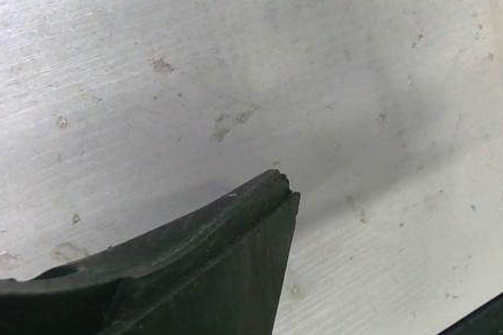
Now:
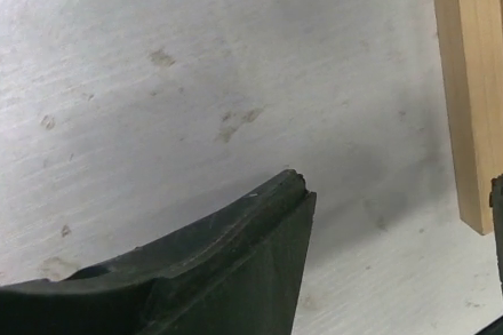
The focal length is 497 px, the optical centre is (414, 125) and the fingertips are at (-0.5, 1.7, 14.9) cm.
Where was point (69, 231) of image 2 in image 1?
[79, 219]
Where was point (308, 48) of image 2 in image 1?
[294, 57]
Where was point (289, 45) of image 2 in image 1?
[278, 54]
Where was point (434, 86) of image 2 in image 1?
[413, 91]
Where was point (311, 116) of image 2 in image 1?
[298, 118]
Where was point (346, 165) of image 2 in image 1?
[330, 163]
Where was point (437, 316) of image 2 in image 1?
[417, 305]
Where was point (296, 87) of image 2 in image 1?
[284, 92]
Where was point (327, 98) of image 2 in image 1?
[312, 102]
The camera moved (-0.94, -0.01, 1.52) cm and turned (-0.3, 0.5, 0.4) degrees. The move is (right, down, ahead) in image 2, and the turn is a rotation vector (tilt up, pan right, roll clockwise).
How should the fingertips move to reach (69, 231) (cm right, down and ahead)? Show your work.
In image 1: (79, 219)
Lens distortion: small
Without the rotation = (79, 219) rotated by (0.3, -0.5, -0.4) degrees = (74, 219)
Shift in y = 219 - 231 = -12 px
Pixels from centre = 219 - 125 = 94 px
Depth = (focal length × move down - pixels from centre × move ahead) / shift = (497 × (-0.01) - 94 × 1.52) / (-12) = (-4.97 - 142.88) / (-12) = -147.85 / (-12) = 12.3 cm
Right of the camera ≈ -8.7 cm
Down from the camera ≈ 2.7 cm
From the fingertips = (right, down, depth) - fingertips = (-8.7, 2.7, 12.3) - (-0.5, 1.7, 14.9) = (-8.2, 1.0, -2.6) cm
Between the fingers? no
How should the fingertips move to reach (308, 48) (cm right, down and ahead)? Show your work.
In image 1: (294, 57)
Lens distortion: small
Without the rotation = (294, 57) rotated by (0.3, -0.5, -0.4) degrees = (289, 55)
Shift in x = 289 - 308 = -19 px
Pixels from centre = 289 - 414 = -125 px
Depth = (focal length × move right - pixels from centre × move ahead) / shift = (497 × (-0.94) - (-125) × 1.52) / (-19) = (-467.18 - (-190)) / (-19) = -277.18 / (-19) = 14.6 cm
Right of the camera = (x - centre x) × depth / focal length = (308 - 414) × 14.6 / 497 = -3.1 cm
Down from the camera = (y - centre y) × depth / focal length = (48 - 125) × 14.6 / 497 = -2.3 cm
From the fingertips = (right, down, depth) - fingertips = (-3.1, -2.3, 14.6) - (-0.5, 1.7, 14.9) = (-2.6, -4.0, -0.3) cm
Between the fingers? no
